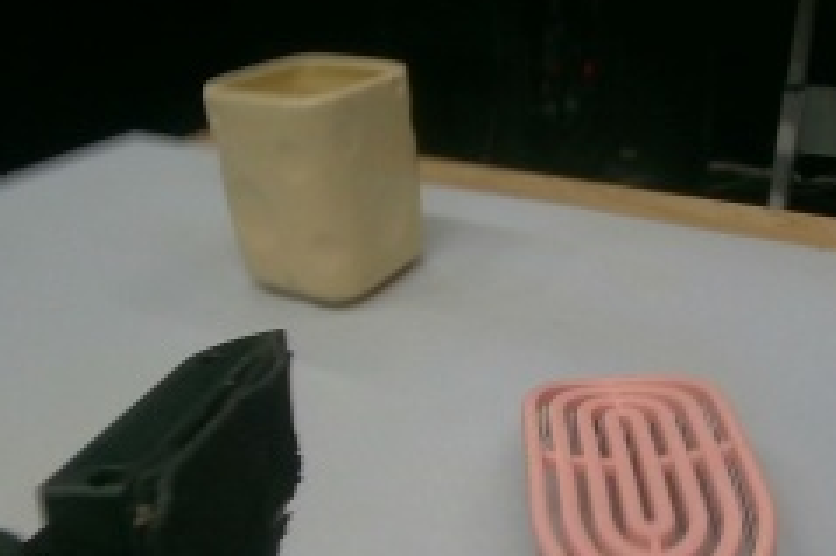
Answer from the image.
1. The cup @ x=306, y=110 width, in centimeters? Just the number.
9.9
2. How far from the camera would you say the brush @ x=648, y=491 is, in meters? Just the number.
0.239
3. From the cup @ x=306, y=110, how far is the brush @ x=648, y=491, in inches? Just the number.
9.0
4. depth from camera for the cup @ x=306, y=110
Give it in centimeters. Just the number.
34.5
